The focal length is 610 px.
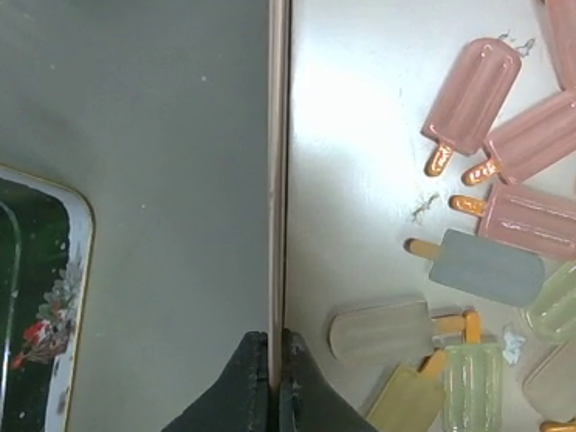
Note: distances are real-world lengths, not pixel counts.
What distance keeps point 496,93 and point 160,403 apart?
19.0 cm

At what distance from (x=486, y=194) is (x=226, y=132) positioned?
0.111 metres

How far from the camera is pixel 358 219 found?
0.155 meters

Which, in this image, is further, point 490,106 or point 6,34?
point 6,34

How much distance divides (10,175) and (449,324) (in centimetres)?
19.8

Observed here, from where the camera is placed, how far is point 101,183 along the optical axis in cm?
25.6

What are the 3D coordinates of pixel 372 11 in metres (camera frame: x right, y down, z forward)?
(0.020, -0.049, 0.151)

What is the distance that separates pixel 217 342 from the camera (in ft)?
0.803

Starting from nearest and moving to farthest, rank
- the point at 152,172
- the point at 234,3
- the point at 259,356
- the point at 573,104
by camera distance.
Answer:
the point at 259,356
the point at 573,104
the point at 234,3
the point at 152,172

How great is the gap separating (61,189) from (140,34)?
2.88 inches

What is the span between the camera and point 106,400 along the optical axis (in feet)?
0.888

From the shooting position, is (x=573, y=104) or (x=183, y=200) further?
(x=183, y=200)

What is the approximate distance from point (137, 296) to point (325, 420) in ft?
0.598

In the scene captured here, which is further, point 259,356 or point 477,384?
point 477,384

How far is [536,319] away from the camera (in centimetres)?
15.2

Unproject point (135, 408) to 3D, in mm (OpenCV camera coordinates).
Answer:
(-69, 87, 265)

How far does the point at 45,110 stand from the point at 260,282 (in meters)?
0.121

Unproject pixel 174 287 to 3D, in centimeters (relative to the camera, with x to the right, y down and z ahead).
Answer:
(-4.7, 3.0, 25.0)

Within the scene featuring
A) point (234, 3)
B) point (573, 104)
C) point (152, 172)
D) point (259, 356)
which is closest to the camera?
point (259, 356)

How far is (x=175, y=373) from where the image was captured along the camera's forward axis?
0.255m

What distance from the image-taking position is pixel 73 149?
260 mm

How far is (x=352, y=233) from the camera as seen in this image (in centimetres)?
15.6

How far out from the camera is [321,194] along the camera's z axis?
0.156 meters
